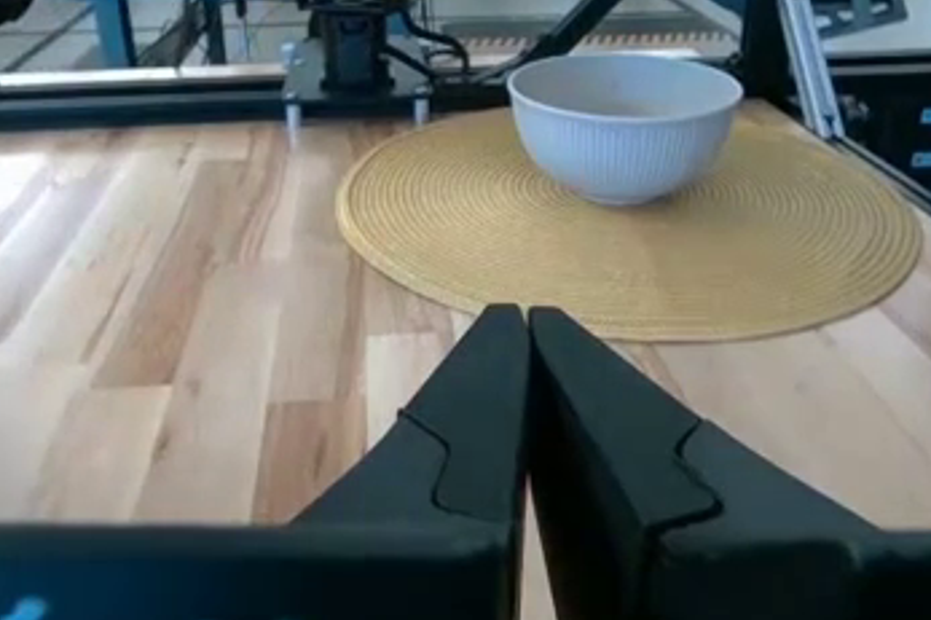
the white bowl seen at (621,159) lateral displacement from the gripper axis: Right 88 millimetres.
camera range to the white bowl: 530 millimetres.
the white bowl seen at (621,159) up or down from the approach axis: Down.
